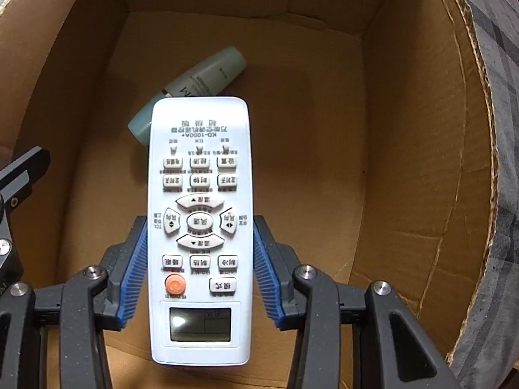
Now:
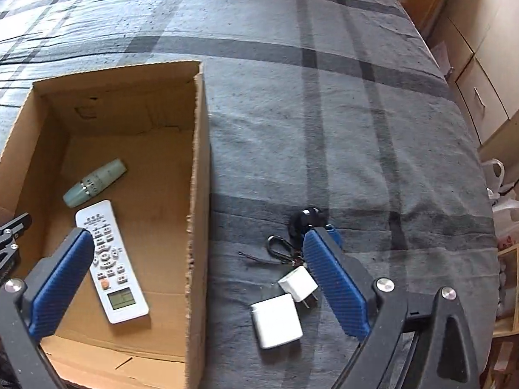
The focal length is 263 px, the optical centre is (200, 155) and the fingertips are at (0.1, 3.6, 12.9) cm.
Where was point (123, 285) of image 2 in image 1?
[219, 301]
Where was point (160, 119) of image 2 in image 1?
[303, 1]
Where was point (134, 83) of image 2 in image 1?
out of view
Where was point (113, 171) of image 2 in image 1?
[227, 68]
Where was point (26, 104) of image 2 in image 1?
out of view
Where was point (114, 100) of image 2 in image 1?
out of view
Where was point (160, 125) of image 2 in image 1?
[297, 12]
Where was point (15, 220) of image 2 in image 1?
[15, 165]
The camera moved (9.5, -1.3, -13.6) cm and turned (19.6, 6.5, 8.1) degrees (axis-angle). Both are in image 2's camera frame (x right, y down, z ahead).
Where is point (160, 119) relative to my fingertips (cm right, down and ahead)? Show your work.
In image 1: (303, 1)
Lens distortion: too large to triangulate
Estimated depth ≈ 32.6 cm
Right of the camera = (x − centre x) × depth / focal length = (160 − 200) × 32.6 / 263 = -5.0 cm
Down from the camera = (y − centre y) × depth / focal length = (119 − 155) × 32.6 / 263 = -4.5 cm
From the fingertips = (right, down, depth) − fingertips = (-5.0, -4.5, 32.6) − (0.1, 3.6, 12.9) = (-5.1, -8.1, 19.7) cm
Between the fingers? no
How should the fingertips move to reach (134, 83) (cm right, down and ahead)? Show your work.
In image 1: out of view, so can't triangulate
Estimated depth ≈ 27.2 cm
Right of the camera ≈ -7.2 cm
Down from the camera ≈ -7.8 cm
From the fingertips = (right, down, depth) − fingertips = (-7.2, -7.8, 27.2) − (0.1, 3.6, 12.9) = (-7.3, -11.4, 14.3) cm
Between the fingers? no
